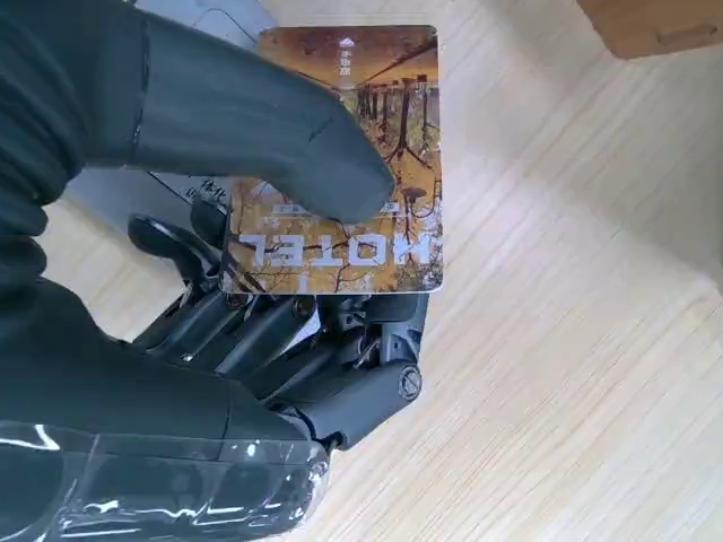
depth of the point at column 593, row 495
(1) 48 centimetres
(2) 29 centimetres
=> (2)
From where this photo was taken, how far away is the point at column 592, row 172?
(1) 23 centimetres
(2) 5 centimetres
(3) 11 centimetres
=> (1)
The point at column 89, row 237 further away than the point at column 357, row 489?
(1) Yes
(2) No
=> (2)
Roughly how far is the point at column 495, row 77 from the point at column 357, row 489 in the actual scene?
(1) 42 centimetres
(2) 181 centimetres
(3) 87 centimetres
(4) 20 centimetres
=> (4)
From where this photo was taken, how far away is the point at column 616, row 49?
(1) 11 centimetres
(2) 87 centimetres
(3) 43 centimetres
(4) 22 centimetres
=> (4)
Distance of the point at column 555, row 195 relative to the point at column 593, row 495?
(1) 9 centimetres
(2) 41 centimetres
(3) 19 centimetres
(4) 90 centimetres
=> (3)
